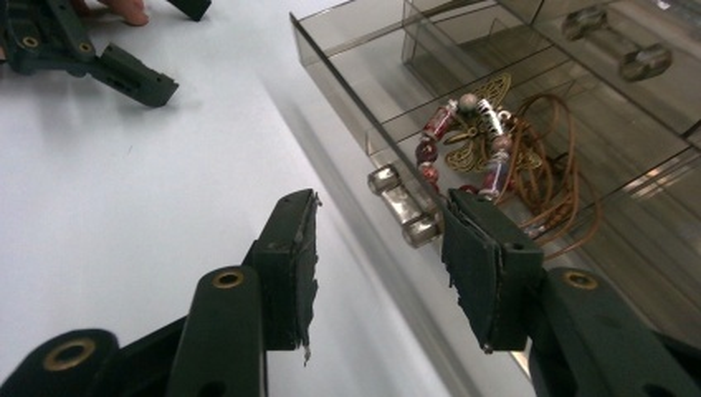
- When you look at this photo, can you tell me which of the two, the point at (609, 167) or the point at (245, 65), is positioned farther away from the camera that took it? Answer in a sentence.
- Comparing the point at (609, 167) with the point at (245, 65), the object at greater depth is the point at (245, 65).
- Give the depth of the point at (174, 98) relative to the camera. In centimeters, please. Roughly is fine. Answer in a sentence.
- The camera sees the point at (174, 98) at a depth of 23 cm.
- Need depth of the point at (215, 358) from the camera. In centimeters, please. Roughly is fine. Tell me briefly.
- The point at (215, 358) is at a depth of 5 cm.
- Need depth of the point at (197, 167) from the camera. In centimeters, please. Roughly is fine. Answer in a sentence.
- The point at (197, 167) has a depth from the camera of 20 cm.
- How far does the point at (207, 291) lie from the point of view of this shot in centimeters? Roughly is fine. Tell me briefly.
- The point at (207, 291) sits 7 cm from the camera.
